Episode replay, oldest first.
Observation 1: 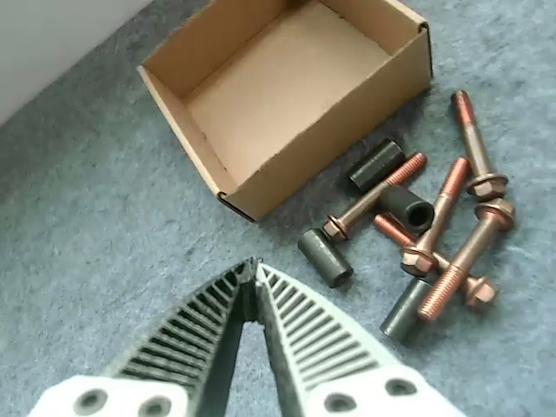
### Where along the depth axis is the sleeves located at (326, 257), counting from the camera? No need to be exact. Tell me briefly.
Close to 23 centimetres.

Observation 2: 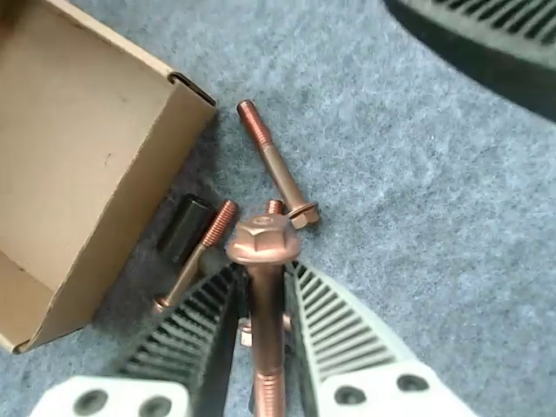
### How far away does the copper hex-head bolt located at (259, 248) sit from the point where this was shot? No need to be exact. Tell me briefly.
Roughly 12 centimetres from the viewpoint.

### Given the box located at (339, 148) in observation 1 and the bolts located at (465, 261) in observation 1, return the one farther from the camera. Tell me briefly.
The box, I'd say.

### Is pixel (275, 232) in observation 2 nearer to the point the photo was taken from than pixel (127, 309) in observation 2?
yes

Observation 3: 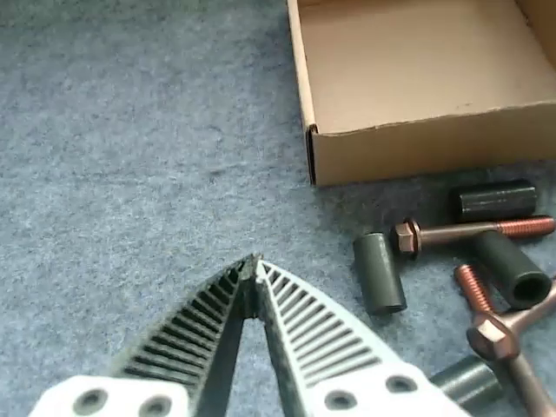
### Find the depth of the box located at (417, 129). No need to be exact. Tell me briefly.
Depth: 17 centimetres.

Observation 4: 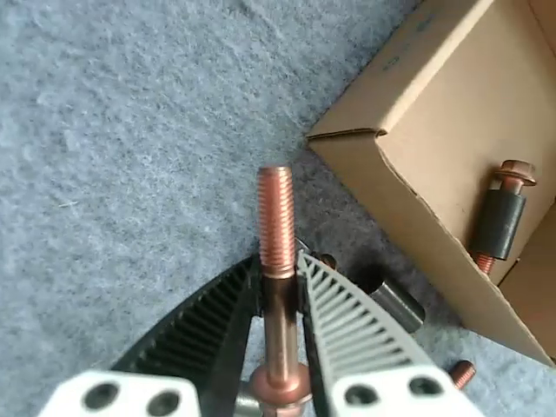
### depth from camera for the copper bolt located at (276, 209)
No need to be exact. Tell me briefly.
Close to 11 centimetres.

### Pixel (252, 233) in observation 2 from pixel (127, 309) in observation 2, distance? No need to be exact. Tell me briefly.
Around 14 centimetres.

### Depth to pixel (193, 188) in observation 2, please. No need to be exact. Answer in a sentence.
Its depth is about 22 centimetres.

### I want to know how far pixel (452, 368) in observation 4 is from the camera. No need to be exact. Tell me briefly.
Estimated at 22 centimetres.

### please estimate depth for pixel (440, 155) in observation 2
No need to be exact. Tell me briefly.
Maybe 20 centimetres.

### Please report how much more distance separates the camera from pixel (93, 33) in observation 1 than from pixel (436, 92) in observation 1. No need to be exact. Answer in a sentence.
Depth difference is 18 centimetres.

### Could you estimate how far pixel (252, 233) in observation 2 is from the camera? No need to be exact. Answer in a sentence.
The camera is 12 centimetres from pixel (252, 233) in observation 2.

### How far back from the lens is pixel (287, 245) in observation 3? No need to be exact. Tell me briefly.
Depth: 20 centimetres.

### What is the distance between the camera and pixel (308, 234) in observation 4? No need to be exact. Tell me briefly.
Looks like 18 centimetres.

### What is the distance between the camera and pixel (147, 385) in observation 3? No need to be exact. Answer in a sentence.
I'd say 7 centimetres.

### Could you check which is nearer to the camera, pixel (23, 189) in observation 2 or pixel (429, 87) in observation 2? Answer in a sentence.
That would be pixel (429, 87) in observation 2.

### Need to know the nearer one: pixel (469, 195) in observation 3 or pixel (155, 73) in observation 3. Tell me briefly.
Pixel (469, 195) in observation 3, I think.

